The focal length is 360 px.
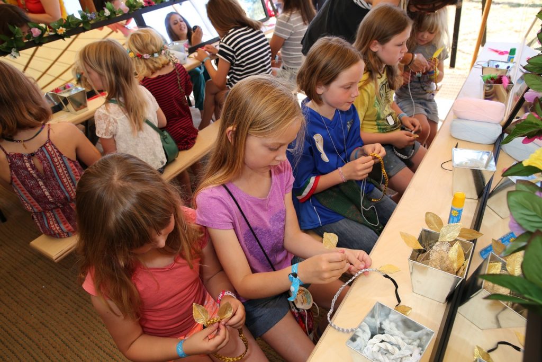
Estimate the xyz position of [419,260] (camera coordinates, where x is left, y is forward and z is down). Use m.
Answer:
(-0.43, 1.03, 0.23)

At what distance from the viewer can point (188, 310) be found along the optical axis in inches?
52.7

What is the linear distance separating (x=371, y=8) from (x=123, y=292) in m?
2.16

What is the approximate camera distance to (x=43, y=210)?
77.0 inches

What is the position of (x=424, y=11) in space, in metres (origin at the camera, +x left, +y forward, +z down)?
(-0.99, 2.30, -1.09)

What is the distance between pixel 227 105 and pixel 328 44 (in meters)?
0.74

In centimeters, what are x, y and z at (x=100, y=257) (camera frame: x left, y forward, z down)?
(51, 107, 23)

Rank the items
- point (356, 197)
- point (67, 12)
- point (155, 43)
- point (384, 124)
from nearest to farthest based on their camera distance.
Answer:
point (356, 197)
point (384, 124)
point (155, 43)
point (67, 12)

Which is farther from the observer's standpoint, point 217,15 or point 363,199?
point 217,15

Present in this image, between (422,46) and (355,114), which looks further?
(422,46)

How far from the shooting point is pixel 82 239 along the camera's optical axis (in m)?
1.09

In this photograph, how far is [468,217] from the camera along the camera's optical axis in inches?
51.5

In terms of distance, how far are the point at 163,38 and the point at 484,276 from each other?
326cm

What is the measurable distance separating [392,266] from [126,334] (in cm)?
89

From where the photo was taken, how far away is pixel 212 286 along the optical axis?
1381 millimetres

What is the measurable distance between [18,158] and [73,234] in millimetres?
484

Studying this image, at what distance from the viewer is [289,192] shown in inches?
57.9

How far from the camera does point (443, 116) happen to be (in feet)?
12.1

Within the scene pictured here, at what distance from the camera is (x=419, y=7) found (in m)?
2.27

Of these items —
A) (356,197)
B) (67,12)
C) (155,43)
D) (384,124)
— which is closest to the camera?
(356,197)

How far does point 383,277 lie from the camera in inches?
44.1

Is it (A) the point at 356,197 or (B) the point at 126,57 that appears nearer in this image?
(A) the point at 356,197

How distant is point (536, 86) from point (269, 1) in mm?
3623
